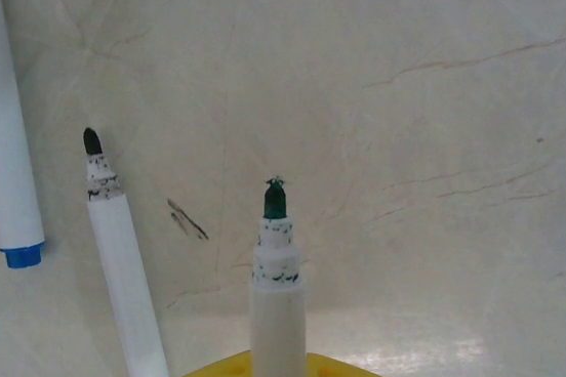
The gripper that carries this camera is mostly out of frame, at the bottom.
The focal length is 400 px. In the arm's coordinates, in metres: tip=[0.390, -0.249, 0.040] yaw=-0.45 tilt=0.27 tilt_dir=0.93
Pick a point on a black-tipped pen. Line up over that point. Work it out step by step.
Black-tipped pen: pixel (122, 273)
Going straight down, the gripper lands at: (283, 374)
Error right in the picture ~ -0.039 m
Error up in the picture ~ 0.021 m
Picture right, in the arm's axes = (cos(yaw), sin(yaw)) = (cos(-0.45), sin(-0.45)) = (0.900, -0.435)
Picture up, in the arm's axes = (-sin(yaw), cos(yaw)) = (0.435, 0.900)
Move = error right * picture right + error up * picture up = -0.039 * (0.900, -0.435) + 0.021 * (0.435, 0.900) = (-0.026, 0.036) m
Target = tip + move = (0.390, -0.249) + (-0.026, 0.036) = (0.364, -0.213) m
Distance to move = sqrt((-0.026)**2 + 0.036**2) = 0.044 m
Lined up to begin with (within 0.02 m)? 0.044 >= 0.02, so no
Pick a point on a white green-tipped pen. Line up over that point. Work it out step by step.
White green-tipped pen: pixel (277, 313)
Going straight down, the gripper lands at: (283, 374)
Error right in the picture ~ -0.002 m
Error up in the picture ~ 0.027 m
Picture right, in the arm's axes = (cos(yaw), sin(yaw)) = (cos(-0.45), sin(-0.45)) = (0.900, -0.435)
Picture up, in the arm's axes = (-sin(yaw), cos(yaw)) = (0.435, 0.900)
Move = error right * picture right + error up * picture up = -0.002 * (0.900, -0.435) + 0.027 * (0.435, 0.900) = (0.010, 0.025) m
Target = tip + move = (0.390, -0.249) + (0.010, 0.025) = (0.400, -0.224) m
Distance to move = sqrt(0.010**2 + 0.025**2) = 0.027 m
Lined up to begin with (within 0.02 m)? 0.027 >= 0.02, so no
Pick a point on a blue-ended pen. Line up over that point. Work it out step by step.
Blue-ended pen: pixel (4, 129)
Going straight down, the gripper lands at: (283, 374)
Error right in the picture ~ -0.064 m
Error up in the picture ~ 0.057 m
Picture right, in the arm's axes = (cos(yaw), sin(yaw)) = (cos(-0.45), sin(-0.45)) = (0.900, -0.435)
Picture up, in the arm's axes = (-sin(yaw), cos(yaw)) = (0.435, 0.900)
Move = error right * picture right + error up * picture up = -0.064 * (0.900, -0.435) + 0.057 * (0.435, 0.900) = (-0.033, 0.079) m
Target = tip + move = (0.390, -0.249) + (-0.033, 0.079) = (0.357, -0.170) m
Distance to move = sqrt((-0.033)**2 + 0.079**2) = 0.086 m
Lined up to begin with (within 0.02 m)? 0.086 >= 0.02, so no
